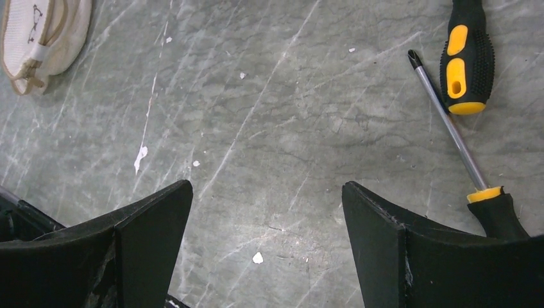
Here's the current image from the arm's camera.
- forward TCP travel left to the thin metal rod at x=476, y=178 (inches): 0.5
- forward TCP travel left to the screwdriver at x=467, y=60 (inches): 2.2
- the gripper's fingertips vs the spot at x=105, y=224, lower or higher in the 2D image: higher
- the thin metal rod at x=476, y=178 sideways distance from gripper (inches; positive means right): 4.8
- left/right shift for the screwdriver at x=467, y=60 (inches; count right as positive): 4.4
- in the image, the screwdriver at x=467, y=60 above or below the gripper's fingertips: above
